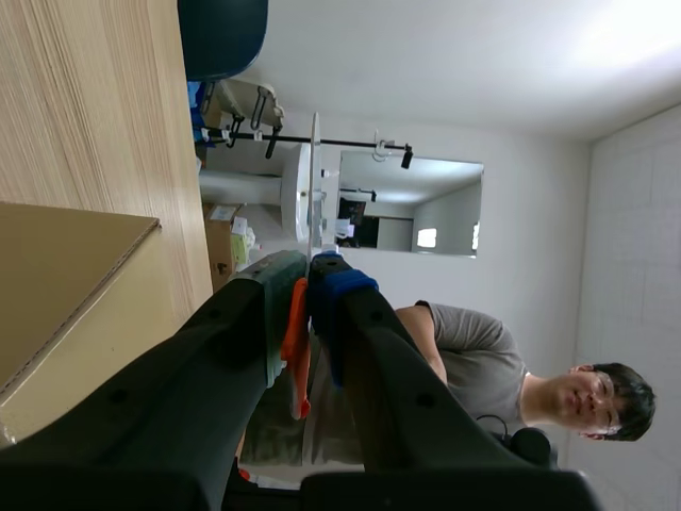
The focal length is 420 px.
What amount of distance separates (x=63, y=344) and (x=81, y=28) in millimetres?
250

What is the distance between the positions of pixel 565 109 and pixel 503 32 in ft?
2.481

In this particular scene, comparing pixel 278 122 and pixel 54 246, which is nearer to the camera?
pixel 54 246

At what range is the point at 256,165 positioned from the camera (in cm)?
246.3

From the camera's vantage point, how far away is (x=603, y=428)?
35.47 inches

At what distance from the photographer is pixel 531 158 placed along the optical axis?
7.955 ft

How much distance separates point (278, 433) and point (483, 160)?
2022mm

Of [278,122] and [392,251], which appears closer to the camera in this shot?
[278,122]

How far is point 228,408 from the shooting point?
8.4 centimetres

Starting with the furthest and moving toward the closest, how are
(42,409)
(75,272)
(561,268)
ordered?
(561,268)
(75,272)
(42,409)

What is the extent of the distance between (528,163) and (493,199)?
0.292 meters

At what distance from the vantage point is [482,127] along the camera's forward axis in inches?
93.92

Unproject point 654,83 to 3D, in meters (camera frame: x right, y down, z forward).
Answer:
(1.290, -0.710, 1.719)

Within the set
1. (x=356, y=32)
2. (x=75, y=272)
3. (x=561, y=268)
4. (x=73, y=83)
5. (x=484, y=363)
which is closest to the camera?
(x=75, y=272)

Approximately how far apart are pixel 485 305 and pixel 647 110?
126.9 cm

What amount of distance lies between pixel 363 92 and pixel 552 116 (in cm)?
99.2

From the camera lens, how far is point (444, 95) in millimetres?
2038

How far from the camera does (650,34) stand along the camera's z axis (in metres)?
1.415

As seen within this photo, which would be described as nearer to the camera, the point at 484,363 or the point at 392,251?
the point at 484,363

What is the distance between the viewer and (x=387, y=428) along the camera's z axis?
6.4 cm

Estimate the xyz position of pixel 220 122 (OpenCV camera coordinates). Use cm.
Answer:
(-65.1, -67.3, 214.5)

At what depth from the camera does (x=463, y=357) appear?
39.95 inches

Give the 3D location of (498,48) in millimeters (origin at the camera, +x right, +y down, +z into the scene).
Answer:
(588, -793, 1599)
